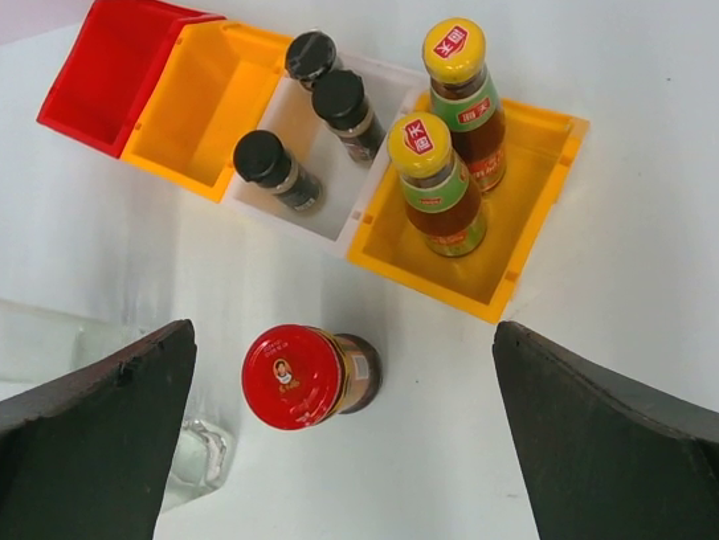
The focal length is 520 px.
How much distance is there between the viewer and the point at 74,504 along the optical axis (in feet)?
0.276

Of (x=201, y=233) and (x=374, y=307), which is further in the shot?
(x=201, y=233)

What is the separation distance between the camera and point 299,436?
0.451m

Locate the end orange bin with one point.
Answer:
[434,282]

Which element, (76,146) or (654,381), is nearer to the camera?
(654,381)

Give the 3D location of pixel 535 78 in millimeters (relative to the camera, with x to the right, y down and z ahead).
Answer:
(153, -166, 451)

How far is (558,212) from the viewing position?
0.426 m

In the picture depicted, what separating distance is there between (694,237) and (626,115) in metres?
0.111

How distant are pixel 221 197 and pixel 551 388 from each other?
14.31 inches

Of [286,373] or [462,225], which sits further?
[462,225]

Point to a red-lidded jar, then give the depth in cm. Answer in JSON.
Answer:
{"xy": [303, 376], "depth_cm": 31.9}

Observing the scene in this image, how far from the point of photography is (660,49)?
427 millimetres

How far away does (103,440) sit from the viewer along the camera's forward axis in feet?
0.307

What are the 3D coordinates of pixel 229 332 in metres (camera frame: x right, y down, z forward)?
(-0.123, 0.060, 0.488)

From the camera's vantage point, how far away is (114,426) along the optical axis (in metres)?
0.098

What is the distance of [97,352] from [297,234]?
200mm

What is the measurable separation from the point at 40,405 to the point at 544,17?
0.497 metres

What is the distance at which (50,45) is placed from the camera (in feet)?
2.051

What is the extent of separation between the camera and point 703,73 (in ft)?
1.359
